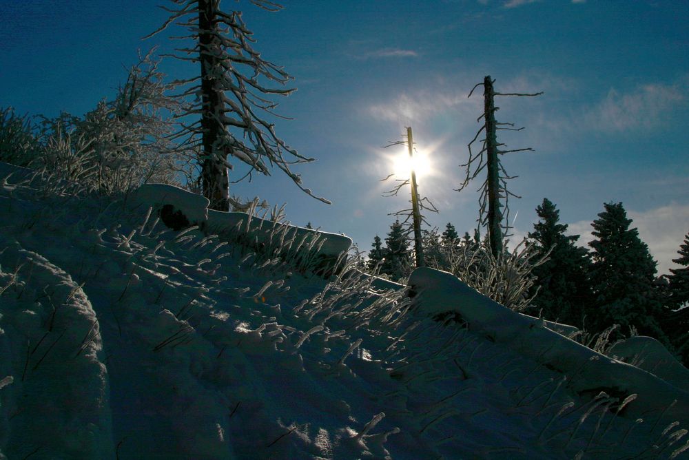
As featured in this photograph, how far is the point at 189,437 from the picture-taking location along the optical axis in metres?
1.63

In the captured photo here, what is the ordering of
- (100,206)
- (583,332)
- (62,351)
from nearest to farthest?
1. (62,351)
2. (100,206)
3. (583,332)

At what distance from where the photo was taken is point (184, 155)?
10.2 meters

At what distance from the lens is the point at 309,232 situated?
5.51 metres

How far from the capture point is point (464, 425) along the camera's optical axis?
2.54m

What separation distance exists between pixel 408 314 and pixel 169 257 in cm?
251

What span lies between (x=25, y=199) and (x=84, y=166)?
5617mm

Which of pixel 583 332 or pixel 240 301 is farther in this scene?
pixel 583 332

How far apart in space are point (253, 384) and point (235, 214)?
3.57 meters

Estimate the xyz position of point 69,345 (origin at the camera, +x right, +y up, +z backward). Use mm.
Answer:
(-1210, -509, -1871)

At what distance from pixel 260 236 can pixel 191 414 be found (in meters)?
3.47

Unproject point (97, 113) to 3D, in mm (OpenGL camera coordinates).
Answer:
(-7807, 3670, -13422)

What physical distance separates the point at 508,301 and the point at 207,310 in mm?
5988

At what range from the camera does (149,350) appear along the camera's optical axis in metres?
2.09

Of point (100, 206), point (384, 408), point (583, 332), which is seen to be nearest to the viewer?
point (384, 408)

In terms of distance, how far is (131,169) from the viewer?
6.60 meters

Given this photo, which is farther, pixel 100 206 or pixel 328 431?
pixel 100 206

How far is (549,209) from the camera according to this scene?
3067 cm

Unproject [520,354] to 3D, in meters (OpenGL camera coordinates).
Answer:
(1.80, -1.27, -4.34)

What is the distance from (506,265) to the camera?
762cm

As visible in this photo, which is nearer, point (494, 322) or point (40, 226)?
point (40, 226)

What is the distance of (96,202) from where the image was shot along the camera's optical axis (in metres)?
4.51

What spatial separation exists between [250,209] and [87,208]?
1.66 metres
